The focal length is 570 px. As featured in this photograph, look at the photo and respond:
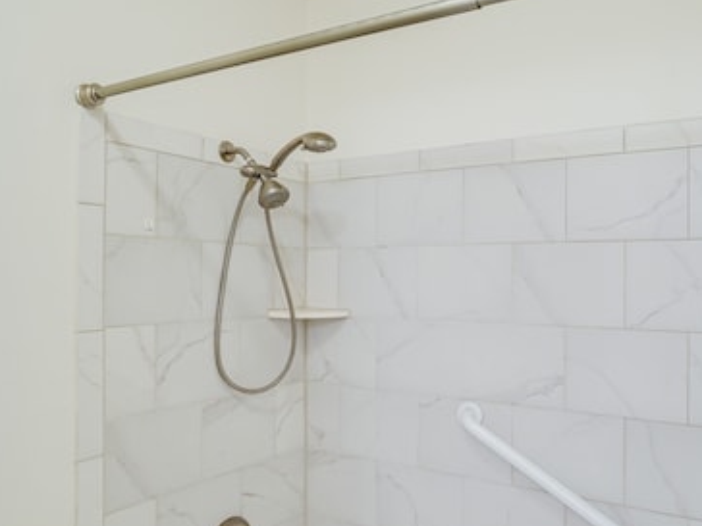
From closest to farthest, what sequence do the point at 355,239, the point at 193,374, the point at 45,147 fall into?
the point at 45,147 → the point at 193,374 → the point at 355,239

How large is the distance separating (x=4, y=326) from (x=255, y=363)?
0.68 m

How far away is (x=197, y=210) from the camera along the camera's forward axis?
155 cm

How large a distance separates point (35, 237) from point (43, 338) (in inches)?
8.2

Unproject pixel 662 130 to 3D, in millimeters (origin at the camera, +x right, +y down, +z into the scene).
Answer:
(748, -317, 1335)

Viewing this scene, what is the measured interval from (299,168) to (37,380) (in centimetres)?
100

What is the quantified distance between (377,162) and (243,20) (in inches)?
22.5

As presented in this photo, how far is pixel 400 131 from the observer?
5.82 ft

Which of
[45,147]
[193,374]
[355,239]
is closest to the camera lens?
[45,147]

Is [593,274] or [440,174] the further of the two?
[440,174]

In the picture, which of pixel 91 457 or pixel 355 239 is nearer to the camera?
pixel 91 457

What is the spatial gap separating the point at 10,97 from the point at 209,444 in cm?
94

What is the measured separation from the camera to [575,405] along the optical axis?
141 centimetres

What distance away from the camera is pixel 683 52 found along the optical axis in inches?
53.0

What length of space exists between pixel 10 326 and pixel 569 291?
1267mm

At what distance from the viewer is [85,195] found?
131 cm

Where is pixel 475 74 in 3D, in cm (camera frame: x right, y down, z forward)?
(36, -54, 165)

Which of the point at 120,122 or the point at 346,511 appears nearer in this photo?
the point at 120,122

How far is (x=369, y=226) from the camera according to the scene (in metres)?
1.78

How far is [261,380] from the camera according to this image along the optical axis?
5.62ft

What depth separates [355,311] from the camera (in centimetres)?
179

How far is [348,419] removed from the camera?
5.87 feet

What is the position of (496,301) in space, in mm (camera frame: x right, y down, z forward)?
(403, 108, 1542)
